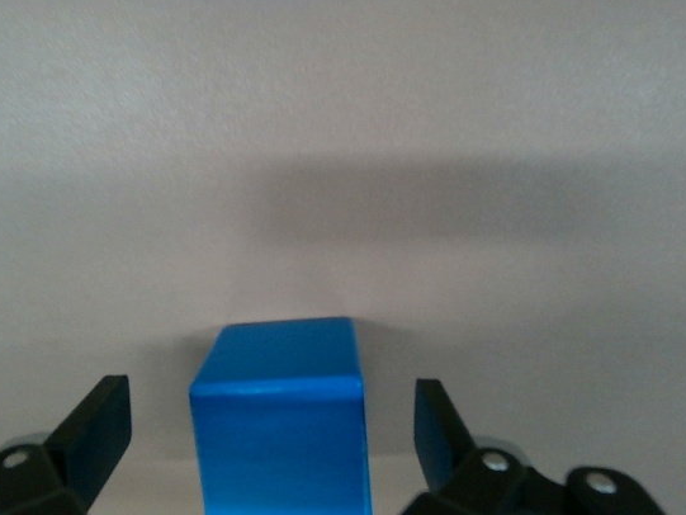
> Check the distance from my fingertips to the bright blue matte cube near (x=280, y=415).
0.020 m.
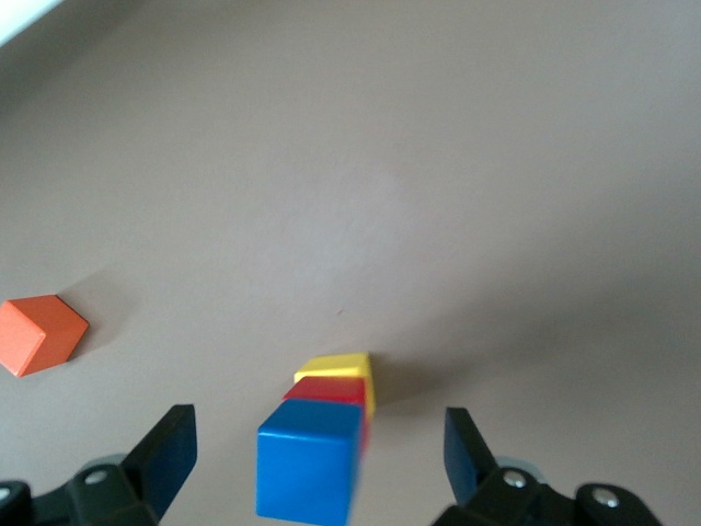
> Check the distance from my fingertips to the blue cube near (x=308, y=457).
0.070 m.
